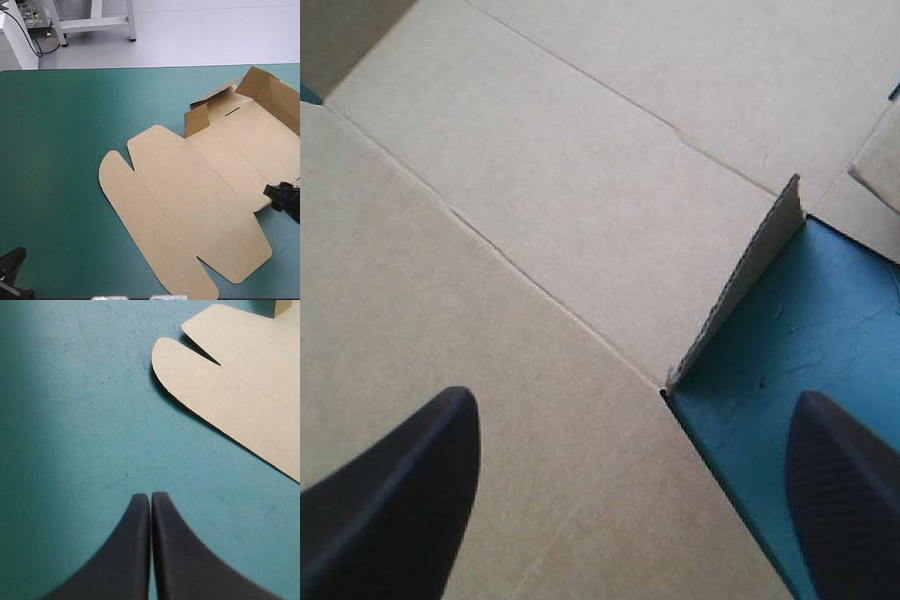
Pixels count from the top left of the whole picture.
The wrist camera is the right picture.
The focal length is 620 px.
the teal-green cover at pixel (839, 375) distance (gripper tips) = 15cm
